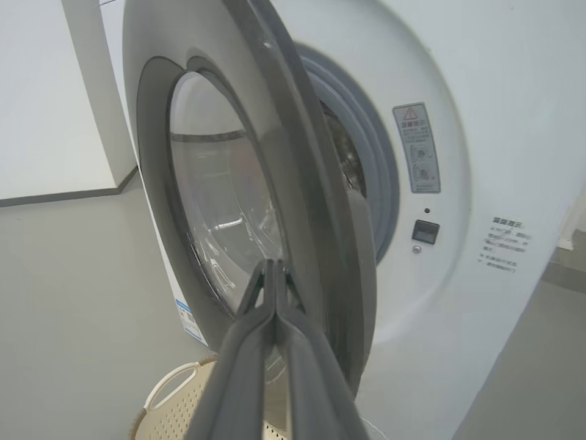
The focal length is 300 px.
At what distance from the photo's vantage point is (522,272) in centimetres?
24.7

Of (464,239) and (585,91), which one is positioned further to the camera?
(464,239)

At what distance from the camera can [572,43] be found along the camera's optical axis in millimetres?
191

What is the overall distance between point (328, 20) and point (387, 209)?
182 mm

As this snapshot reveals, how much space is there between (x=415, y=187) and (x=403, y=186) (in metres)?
0.01

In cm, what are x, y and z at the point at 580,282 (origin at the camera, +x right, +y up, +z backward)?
(83.2, -18.1, -89.6)

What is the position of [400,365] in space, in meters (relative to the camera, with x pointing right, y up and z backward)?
(0.133, -0.181, -0.371)

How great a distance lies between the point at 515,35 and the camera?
0.21m

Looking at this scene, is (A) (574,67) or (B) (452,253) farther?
(B) (452,253)

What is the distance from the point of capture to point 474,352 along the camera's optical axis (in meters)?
0.30

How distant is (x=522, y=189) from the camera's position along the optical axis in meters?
0.23

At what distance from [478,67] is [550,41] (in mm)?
41

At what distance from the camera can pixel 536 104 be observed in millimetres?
211

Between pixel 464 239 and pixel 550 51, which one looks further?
pixel 464 239

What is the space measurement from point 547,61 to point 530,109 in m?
0.03

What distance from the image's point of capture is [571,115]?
0.20 metres

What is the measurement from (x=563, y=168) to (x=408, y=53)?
5.51 inches

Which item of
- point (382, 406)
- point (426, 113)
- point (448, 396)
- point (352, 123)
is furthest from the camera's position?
point (382, 406)

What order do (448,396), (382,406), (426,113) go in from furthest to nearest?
(382,406)
(448,396)
(426,113)

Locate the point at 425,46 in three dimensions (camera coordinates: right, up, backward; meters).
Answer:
(0.100, 0.132, -0.245)

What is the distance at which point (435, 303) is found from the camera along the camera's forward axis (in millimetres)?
319

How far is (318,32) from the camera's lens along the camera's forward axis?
11.56 inches

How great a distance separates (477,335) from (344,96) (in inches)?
10.35
